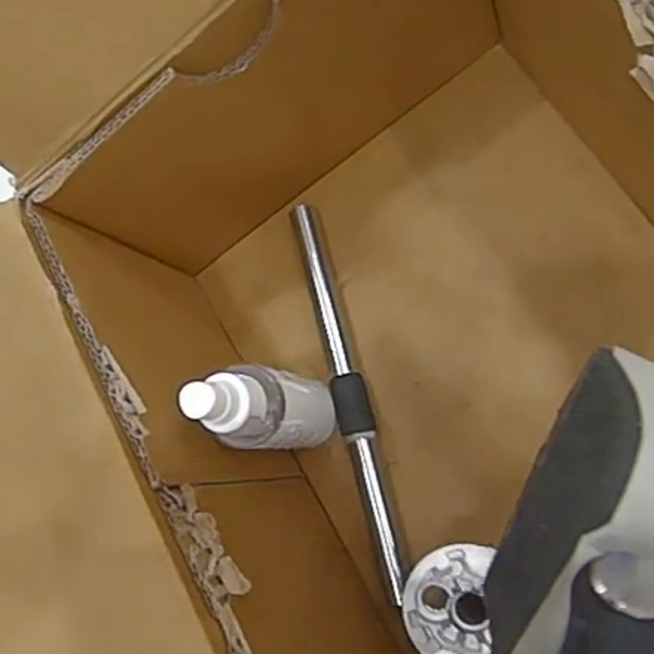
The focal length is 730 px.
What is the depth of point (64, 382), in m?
0.293
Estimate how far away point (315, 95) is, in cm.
36.4
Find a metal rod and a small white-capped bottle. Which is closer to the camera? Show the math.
Metal rod: pixel (338, 355), depth ≈ 39.7 cm
Small white-capped bottle: pixel (266, 410), depth ≈ 32.0 cm
Compare the depths: 32.0 < 39.7
Closer to the camera: small white-capped bottle
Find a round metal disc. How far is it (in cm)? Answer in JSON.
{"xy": [448, 599], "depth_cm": 32.0}
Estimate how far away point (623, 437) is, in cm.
8.8
